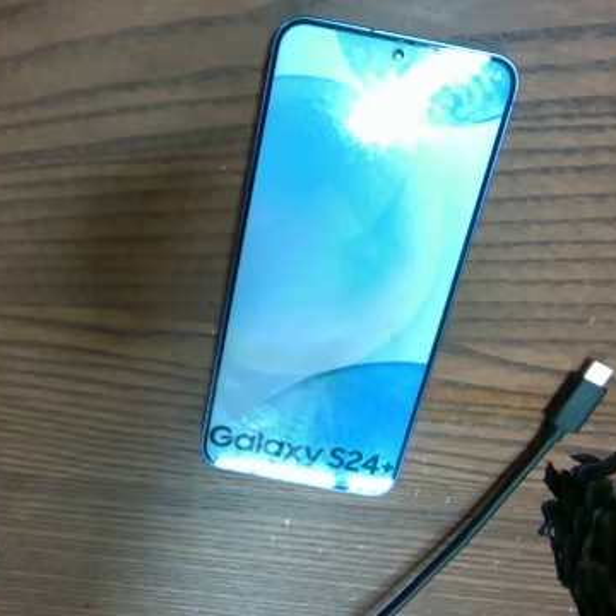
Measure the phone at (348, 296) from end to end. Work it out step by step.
Real size ≈ 15.8 cm
Edge pixels: (311, 484), (401, 34)
Apparent size = √((401 − 311)² + (484 − 34)²) = 459 px
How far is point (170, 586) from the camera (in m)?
0.24
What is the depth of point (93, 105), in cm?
18.2
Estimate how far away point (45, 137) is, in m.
0.18
